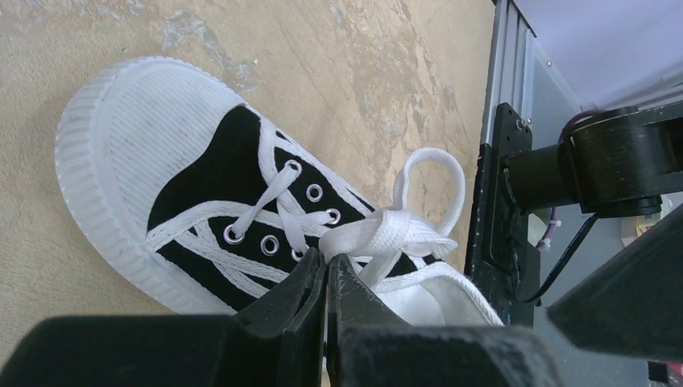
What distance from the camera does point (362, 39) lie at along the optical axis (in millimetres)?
286

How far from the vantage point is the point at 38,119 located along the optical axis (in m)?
0.145

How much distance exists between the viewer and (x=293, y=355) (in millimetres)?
51

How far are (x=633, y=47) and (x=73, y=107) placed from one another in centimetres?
67.1

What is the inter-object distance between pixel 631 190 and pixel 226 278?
0.989 ft

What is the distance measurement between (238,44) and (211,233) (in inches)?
5.00

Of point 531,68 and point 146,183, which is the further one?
point 531,68

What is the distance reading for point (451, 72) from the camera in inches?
14.52

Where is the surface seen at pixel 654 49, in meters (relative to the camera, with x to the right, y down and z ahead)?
(0.448, -0.214, 0.499)

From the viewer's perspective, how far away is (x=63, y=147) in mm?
130

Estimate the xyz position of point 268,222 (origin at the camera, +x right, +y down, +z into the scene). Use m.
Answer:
(-0.036, 0.012, 0.160)

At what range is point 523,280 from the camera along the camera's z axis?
1.186 ft

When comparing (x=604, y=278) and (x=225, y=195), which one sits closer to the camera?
(x=604, y=278)

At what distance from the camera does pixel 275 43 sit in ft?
0.754

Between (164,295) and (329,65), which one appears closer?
(164,295)

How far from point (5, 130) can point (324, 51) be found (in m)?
0.188

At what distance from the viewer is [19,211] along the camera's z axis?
0.446ft

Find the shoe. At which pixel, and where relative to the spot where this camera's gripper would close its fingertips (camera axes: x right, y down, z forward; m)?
(201,185), offset (-0.056, -0.030, 0.004)
